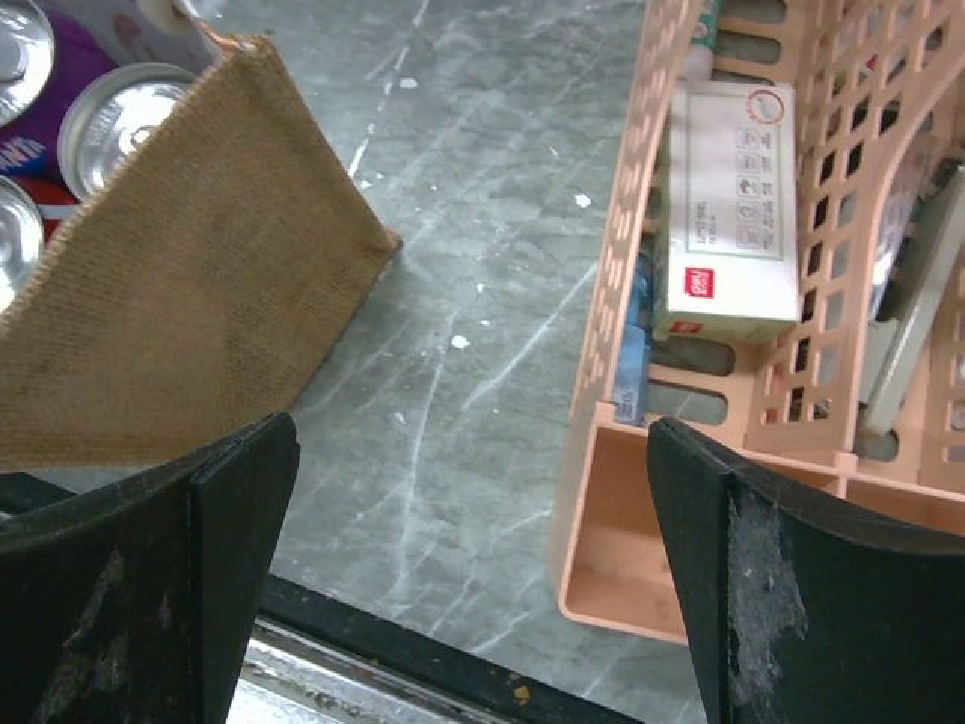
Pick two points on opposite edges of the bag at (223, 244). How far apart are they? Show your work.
Actual size ≈ 13.7 cm
Edges: (79, 465), (309, 113)
Size in the image = √((309 - 79)² + (465 - 113)²) = 420 px
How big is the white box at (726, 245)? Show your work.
Actual size ≈ 11.5 cm
Edges: (724, 339), (730, 83)
Size in the image = √((730 - 724)² + (339 - 83)²) = 256 px
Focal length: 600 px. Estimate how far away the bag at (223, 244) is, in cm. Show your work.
Depth = focal length × actual size / size in the image = 600 × 13.7 / 420 = 19.6 cm
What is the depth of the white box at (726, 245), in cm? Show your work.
Depth = focal length × actual size / size in the image = 600 × 11.5 / 256 = 27.0 cm
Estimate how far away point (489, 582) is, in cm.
27.3
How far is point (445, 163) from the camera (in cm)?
30.4
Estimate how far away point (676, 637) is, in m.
0.185
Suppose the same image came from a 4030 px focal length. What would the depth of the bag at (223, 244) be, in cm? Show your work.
Depth = focal length × actual size / size in the image = 4030 × 13.7 / 420 = 131.5 cm
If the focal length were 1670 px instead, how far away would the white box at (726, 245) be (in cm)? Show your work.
Depth = focal length × actual size / size in the image = 1670 × 11.5 / 256 = 75.0 cm
